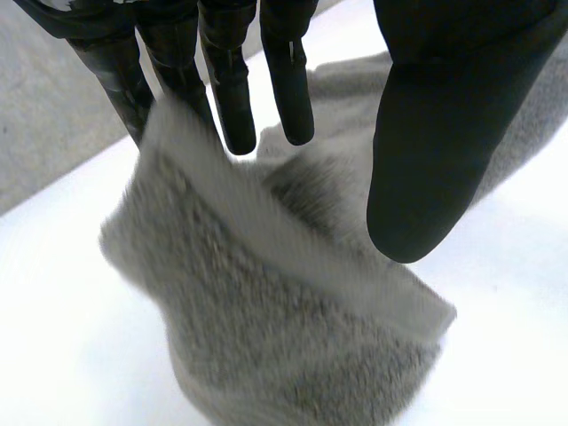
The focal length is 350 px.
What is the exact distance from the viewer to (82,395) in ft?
0.965

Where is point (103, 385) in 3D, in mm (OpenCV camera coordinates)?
(-160, 150, 305)

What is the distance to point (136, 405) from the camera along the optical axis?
29.1 centimetres

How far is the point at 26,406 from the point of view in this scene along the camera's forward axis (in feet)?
0.937

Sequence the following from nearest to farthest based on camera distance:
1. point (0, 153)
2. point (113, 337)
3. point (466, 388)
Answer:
point (466, 388) < point (113, 337) < point (0, 153)

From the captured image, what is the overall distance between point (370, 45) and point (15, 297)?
58.2cm

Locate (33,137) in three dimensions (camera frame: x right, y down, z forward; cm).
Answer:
(-39.3, -12.3, 53.9)

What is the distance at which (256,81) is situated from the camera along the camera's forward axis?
0.595 metres

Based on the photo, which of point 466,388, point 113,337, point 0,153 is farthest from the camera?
point 0,153

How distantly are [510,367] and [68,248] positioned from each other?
46.4 centimetres

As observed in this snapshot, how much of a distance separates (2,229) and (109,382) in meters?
0.356

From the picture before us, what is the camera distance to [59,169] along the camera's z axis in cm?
57.5

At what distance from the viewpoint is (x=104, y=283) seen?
373 millimetres

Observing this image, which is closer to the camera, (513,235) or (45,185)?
(513,235)

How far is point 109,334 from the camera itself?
0.333m

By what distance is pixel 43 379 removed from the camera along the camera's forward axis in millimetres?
302

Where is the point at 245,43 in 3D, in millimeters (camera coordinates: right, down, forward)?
(-79, -347, 694)

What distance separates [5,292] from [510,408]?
0.496m

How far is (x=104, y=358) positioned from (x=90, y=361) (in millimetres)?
12

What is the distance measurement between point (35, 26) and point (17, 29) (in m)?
0.024

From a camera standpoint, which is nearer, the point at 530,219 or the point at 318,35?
the point at 530,219

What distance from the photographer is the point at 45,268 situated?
1.350 feet

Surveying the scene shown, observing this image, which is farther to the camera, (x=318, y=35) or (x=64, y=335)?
(x=318, y=35)
